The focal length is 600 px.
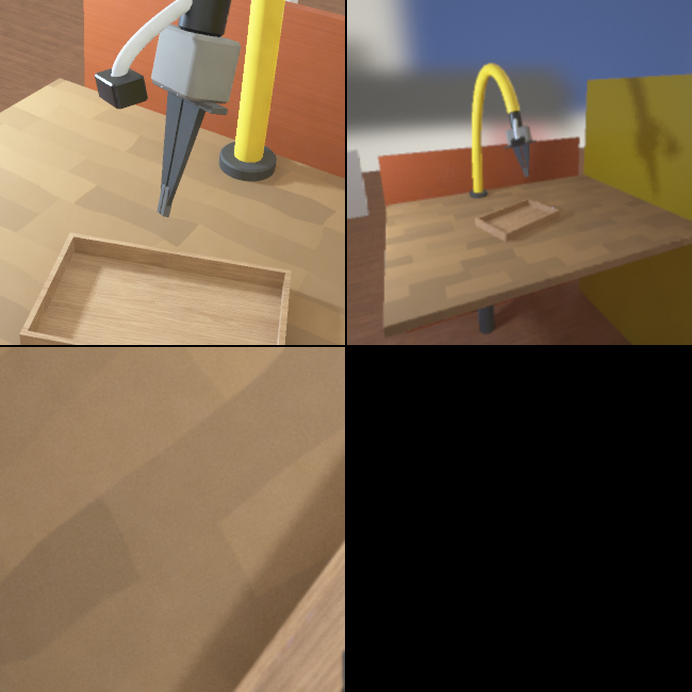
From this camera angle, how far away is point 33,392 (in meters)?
0.399

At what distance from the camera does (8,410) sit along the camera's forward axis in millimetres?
409

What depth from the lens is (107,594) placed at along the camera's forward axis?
385mm

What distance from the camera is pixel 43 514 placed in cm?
40.2
